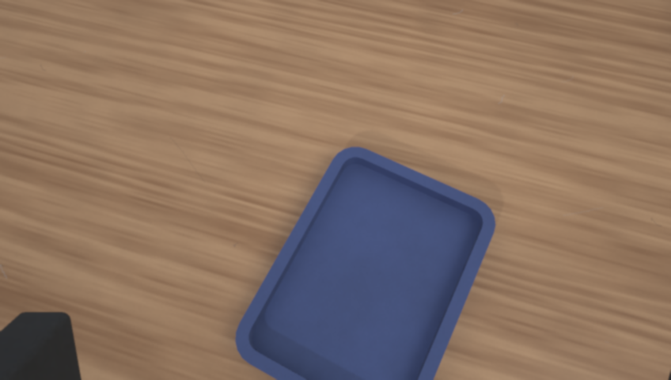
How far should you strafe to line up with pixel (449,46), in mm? Roughly 59 mm right for pixel (449,46).
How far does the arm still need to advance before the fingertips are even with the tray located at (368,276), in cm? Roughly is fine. About 12 cm.
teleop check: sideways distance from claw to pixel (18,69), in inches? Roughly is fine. Estimate: 7 in left.
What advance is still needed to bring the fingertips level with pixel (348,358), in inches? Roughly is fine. 4 in.
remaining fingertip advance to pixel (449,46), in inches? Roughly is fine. Close to 8 in.
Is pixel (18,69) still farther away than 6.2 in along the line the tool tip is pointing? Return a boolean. True
